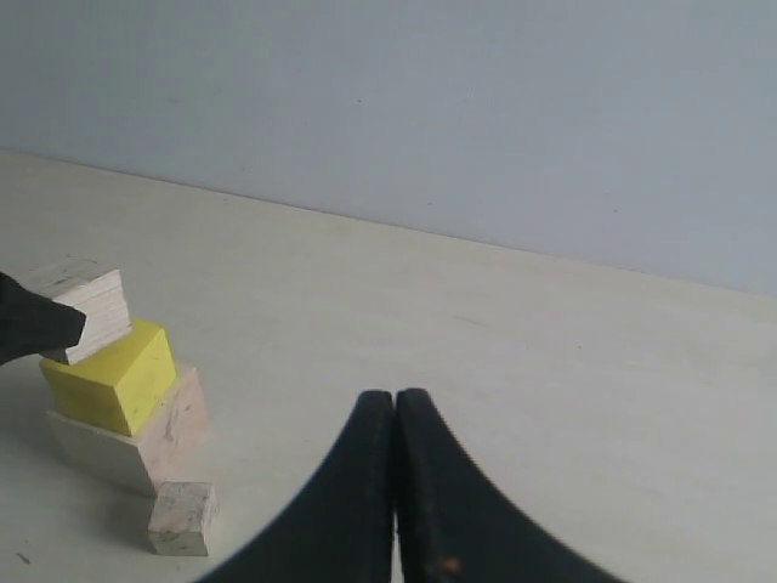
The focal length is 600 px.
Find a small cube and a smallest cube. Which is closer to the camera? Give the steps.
Small cube: at (81, 284), depth ≈ 37.6 cm
Smallest cube: at (185, 507), depth ≈ 44.6 cm
Depths: 37.6 < 44.6
Closer to the camera: small cube
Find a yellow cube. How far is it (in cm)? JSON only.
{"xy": [112, 389], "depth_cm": 40.7}
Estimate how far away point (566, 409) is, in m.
0.573
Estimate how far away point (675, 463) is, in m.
0.536
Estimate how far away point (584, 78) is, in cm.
59.9
